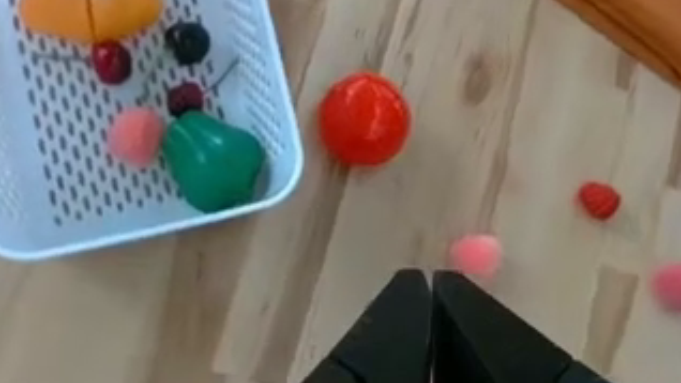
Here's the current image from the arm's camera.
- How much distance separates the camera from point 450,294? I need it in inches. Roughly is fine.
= 4
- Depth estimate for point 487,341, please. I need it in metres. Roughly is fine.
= 0.08
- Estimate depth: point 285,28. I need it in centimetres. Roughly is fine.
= 43
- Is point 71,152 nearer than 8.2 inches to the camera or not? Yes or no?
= No
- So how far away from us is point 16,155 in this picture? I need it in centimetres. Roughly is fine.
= 38
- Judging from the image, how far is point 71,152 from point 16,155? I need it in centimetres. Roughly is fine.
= 3
